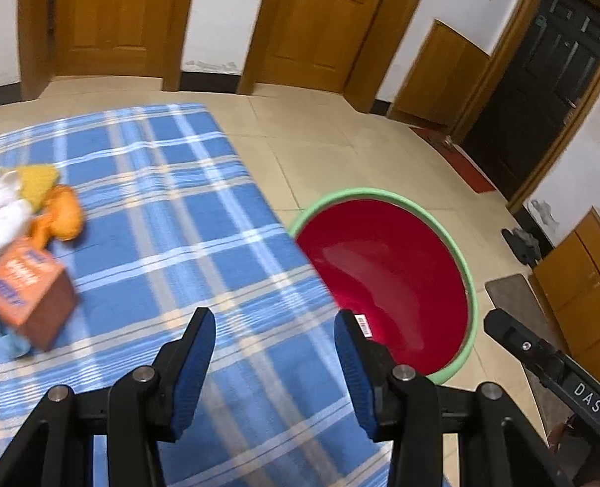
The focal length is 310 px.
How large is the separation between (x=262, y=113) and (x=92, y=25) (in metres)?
1.231

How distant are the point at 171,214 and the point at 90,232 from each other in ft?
0.234

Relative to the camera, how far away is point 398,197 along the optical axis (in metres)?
0.374

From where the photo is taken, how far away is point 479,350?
0.993 m

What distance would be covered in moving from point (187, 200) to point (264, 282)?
0.338ft

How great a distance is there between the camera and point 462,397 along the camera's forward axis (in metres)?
0.068

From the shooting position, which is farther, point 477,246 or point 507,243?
point 507,243

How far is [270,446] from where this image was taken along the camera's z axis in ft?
0.501

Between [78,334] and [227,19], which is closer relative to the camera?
[78,334]

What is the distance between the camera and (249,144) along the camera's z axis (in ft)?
4.374

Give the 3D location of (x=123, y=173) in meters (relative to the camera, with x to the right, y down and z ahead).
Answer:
(-0.167, -0.067, 0.251)

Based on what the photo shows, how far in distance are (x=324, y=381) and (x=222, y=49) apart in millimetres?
1712

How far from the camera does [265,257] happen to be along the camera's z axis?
0.796 feet

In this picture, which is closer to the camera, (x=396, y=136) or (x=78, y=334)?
(x=78, y=334)

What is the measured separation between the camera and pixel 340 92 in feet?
7.048

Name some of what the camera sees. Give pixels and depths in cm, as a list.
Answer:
- blue plaid tablecloth (163, 207): 24.1 cm

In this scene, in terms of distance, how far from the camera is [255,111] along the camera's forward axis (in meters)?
1.551

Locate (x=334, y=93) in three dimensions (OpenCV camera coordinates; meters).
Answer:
(0.275, -1.146, 2.130)
